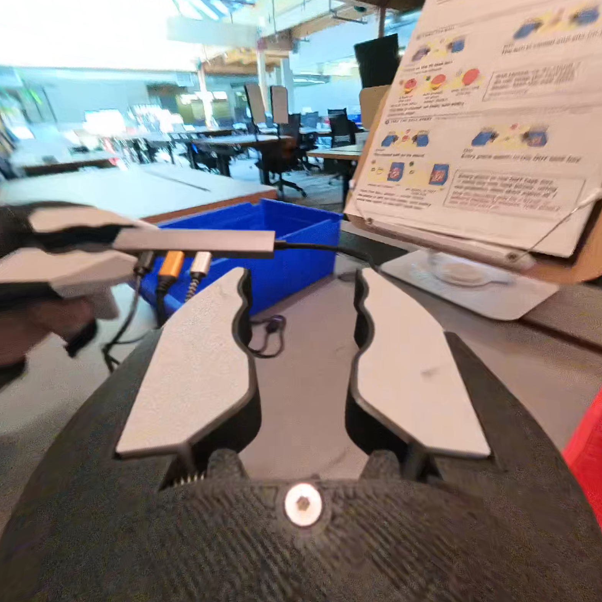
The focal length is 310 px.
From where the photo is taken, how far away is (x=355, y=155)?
2007 millimetres

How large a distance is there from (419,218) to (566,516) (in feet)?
1.291

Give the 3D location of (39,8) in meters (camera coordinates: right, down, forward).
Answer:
(-3.763, -4.240, 4.305)

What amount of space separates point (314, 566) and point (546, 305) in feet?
1.667

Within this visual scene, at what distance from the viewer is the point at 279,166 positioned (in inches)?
145.19

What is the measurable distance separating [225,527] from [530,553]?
1.83 inches

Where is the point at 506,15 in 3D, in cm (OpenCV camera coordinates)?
(24.9, -34.8, 35.8)

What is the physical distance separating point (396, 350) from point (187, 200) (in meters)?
0.954

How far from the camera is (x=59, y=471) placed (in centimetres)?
6.0

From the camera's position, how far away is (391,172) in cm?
43.8

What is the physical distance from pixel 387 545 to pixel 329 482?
1.2 cm

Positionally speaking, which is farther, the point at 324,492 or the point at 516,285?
the point at 516,285

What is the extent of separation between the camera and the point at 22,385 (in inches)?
13.73

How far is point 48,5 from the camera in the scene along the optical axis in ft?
14.190

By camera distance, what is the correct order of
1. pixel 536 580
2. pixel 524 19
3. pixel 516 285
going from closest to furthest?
pixel 536 580 → pixel 524 19 → pixel 516 285

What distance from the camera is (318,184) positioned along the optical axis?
4.815 meters

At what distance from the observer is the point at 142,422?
6.8cm

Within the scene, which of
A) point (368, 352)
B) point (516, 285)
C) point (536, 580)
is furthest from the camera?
point (516, 285)

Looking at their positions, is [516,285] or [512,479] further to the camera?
[516,285]

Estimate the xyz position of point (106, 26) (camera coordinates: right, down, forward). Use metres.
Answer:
(-3.087, -4.391, 4.745)

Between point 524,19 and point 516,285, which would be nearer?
point 524,19

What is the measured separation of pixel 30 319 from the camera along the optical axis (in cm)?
23.1

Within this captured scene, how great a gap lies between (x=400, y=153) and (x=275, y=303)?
0.932 feet
